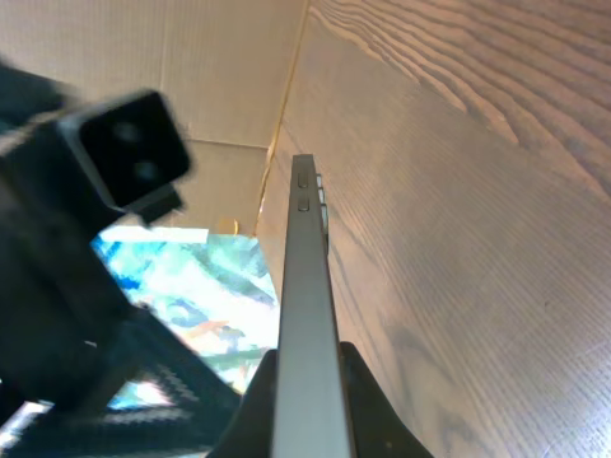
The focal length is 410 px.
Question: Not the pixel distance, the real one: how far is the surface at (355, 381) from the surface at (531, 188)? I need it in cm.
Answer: About 24.6 cm

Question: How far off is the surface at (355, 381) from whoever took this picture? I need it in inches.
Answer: About 3.1 in

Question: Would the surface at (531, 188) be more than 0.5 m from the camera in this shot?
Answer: No

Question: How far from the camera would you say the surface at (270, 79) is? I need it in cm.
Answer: About 73.6 cm

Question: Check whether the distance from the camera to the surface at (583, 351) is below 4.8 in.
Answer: No

